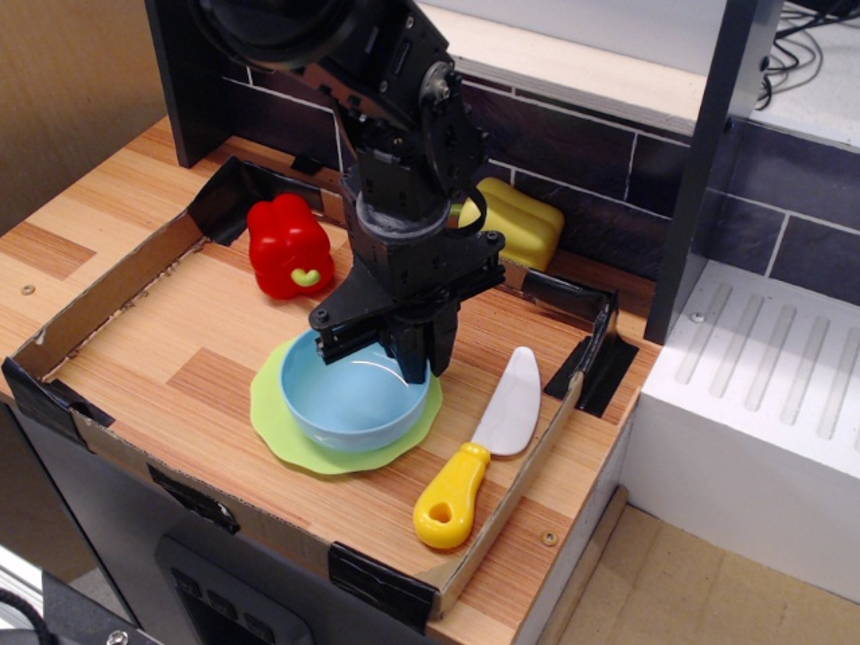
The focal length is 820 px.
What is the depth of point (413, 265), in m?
0.36
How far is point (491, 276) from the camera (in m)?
0.41
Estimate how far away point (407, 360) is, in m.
0.40
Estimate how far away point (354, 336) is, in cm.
38.1
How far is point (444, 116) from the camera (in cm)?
29.7
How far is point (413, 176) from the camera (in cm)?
31.5
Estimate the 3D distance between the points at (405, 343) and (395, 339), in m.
0.008
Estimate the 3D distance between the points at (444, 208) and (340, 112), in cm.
6.0
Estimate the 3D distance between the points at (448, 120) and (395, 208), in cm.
4.7
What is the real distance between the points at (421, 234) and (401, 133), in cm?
4.1
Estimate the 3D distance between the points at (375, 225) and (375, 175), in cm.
2.2
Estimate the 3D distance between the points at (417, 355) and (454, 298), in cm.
3.5
